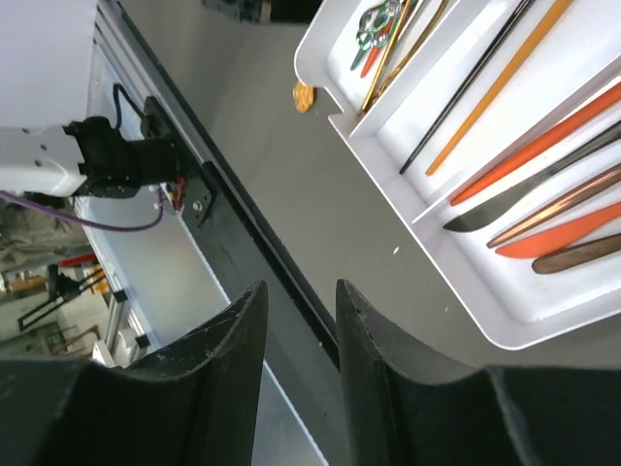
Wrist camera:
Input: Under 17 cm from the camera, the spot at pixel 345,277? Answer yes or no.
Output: no
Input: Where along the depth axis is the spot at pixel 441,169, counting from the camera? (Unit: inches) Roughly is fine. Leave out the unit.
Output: 11
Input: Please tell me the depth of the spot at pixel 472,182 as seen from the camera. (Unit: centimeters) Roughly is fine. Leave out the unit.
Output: 25
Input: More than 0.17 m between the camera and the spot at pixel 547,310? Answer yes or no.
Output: yes
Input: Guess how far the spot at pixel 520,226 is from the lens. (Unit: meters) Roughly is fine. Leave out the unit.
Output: 0.24
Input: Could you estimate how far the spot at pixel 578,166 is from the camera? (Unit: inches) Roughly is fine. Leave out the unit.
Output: 9
